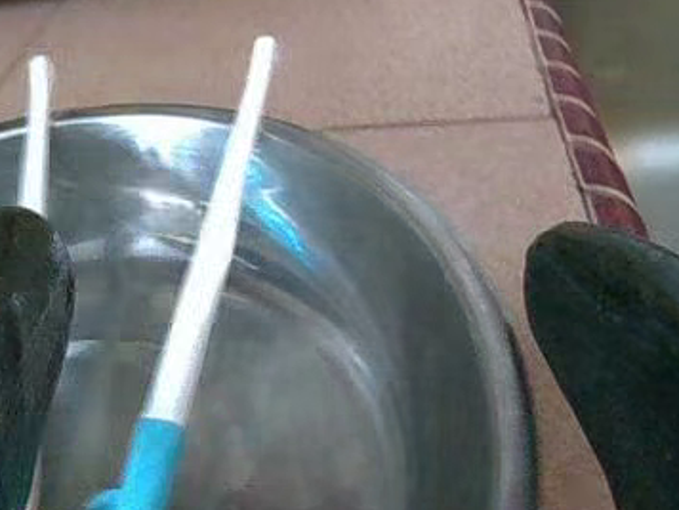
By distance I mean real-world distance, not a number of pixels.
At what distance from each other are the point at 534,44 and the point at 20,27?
0.614 feet

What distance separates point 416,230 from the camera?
0.136 metres

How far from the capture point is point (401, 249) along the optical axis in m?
0.139

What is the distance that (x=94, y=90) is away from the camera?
9.41 inches

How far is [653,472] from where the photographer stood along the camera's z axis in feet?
0.256

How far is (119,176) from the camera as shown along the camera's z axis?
167 mm

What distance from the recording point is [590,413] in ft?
0.297

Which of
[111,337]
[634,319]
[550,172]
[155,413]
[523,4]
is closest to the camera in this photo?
[634,319]

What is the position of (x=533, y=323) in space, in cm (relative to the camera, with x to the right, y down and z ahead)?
(2.5, 0.9, 10.4)

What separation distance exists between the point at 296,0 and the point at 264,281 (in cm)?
14.6

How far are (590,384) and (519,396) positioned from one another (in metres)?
0.021

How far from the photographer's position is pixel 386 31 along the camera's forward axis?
250 millimetres

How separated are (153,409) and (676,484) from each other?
80mm

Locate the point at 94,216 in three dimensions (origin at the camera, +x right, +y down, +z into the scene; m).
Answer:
(-0.055, -0.009, 0.167)

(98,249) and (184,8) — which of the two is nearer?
(98,249)

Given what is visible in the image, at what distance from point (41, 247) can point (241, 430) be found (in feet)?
0.213

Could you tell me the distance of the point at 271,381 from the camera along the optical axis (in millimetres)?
151

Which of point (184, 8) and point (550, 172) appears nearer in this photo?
point (550, 172)

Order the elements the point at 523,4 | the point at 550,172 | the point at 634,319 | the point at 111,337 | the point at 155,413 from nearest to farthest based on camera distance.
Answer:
the point at 634,319 → the point at 155,413 → the point at 111,337 → the point at 550,172 → the point at 523,4

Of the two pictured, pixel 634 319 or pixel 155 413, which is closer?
pixel 634 319

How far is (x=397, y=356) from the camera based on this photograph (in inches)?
5.49

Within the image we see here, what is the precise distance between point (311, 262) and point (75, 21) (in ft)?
0.578

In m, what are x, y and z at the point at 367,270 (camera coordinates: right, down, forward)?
(0.005, 0.003, 0.147)
